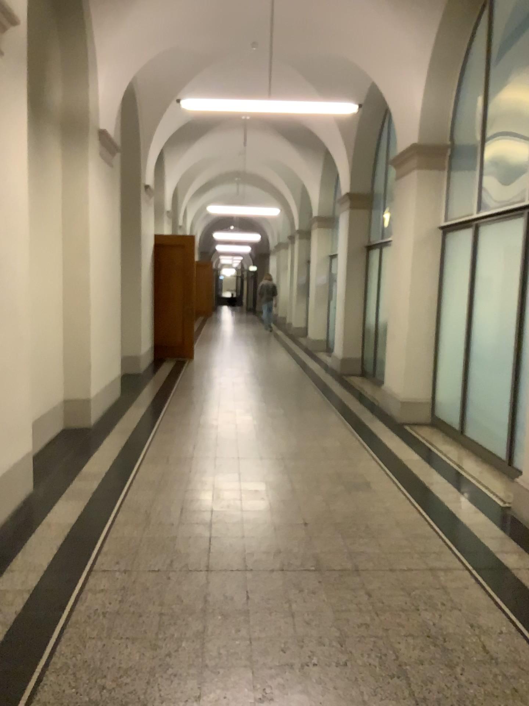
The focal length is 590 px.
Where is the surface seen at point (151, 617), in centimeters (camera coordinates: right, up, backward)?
(-51, -120, -267)

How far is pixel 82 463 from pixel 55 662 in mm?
2482

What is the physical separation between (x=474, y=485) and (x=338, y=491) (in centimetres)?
108

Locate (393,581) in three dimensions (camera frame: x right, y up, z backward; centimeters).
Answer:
(66, -119, -305)

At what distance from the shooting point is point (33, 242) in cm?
489

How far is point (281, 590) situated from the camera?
9.63 ft

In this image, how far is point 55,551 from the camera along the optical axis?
10.7 ft

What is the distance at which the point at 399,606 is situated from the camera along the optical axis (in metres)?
2.82

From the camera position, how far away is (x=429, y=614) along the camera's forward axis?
2.76 m

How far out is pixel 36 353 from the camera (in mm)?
4461

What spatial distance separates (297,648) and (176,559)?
3.16 ft

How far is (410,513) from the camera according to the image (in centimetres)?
396

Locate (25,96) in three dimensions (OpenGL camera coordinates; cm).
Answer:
(-151, 159, -372)

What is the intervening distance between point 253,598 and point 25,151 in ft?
9.76

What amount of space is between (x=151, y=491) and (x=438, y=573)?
2042mm

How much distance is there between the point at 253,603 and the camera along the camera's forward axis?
2.81 meters

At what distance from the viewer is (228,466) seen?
482cm
